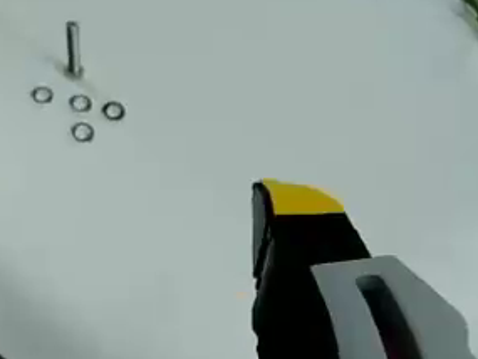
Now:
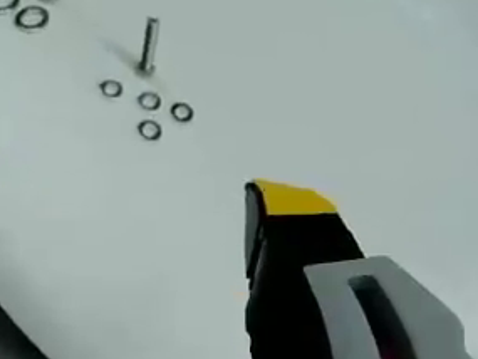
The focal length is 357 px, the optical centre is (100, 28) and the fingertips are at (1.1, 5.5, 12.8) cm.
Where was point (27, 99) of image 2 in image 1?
out of view
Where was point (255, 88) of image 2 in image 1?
[190, 79]
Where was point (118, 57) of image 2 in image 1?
[48, 64]
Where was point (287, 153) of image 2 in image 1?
[233, 143]
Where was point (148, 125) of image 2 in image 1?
[80, 127]
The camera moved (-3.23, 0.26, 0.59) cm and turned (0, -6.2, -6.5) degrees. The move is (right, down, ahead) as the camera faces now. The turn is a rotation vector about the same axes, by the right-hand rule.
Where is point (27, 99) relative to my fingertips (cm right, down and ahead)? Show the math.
Same point in image 1: out of view, so can't triangulate
Estimated depth ≈ 28.8 cm
Right of the camera ≈ -6.1 cm
Down from the camera ≈ 5.9 cm
From the fingertips = (right, down, depth) - fingertips = (-6.1, 5.9, 28.8) - (1.1, 5.5, 12.8) = (-7.2, 0.4, 16.0) cm
Between the fingers? no
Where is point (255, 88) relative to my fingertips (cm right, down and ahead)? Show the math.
Same point in image 1: (190, 79)
Lens distortion: too large to triangulate
Estimated depth ≈ 29.9 cm
Right of the camera ≈ 14.0 cm
Down from the camera ≈ 5.4 cm
From the fingertips = (right, down, depth) - fingertips = (14.0, 5.4, 29.9) - (1.1, 5.5, 12.8) = (12.9, -0.1, 17.1) cm
Between the fingers? no
